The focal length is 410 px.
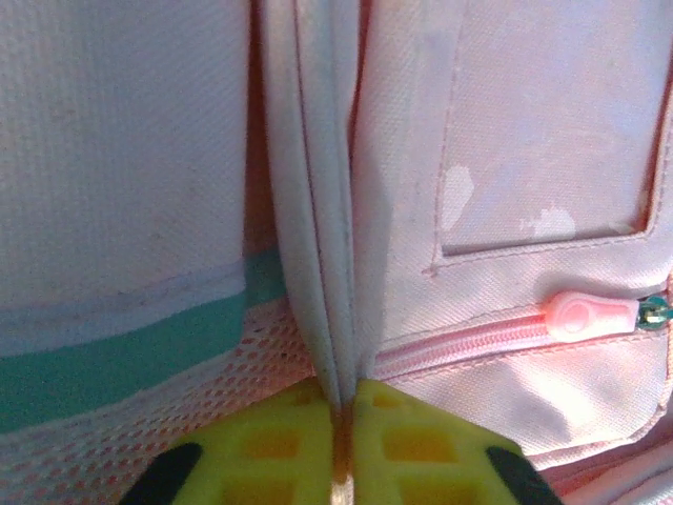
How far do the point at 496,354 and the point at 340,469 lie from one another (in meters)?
0.05

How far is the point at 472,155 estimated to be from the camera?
93 mm

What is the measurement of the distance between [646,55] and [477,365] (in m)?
0.09

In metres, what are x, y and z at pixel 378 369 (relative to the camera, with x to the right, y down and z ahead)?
(0.010, 0.028, 0.096)

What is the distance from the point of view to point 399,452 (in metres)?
0.06

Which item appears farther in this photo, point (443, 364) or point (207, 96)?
point (443, 364)

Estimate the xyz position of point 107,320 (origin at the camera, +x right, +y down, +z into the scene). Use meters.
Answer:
(-0.036, 0.011, 0.064)

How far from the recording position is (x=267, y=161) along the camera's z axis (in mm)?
71

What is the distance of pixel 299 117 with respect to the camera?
2.58 inches

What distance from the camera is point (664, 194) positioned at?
0.11m

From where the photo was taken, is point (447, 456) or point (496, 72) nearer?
point (447, 456)

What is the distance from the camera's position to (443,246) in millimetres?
95

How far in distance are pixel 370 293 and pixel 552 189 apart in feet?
0.18

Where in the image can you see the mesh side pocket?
(188, 410)

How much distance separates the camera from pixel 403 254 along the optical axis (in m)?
0.09

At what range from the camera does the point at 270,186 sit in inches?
2.87

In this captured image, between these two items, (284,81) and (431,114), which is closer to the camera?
(284,81)
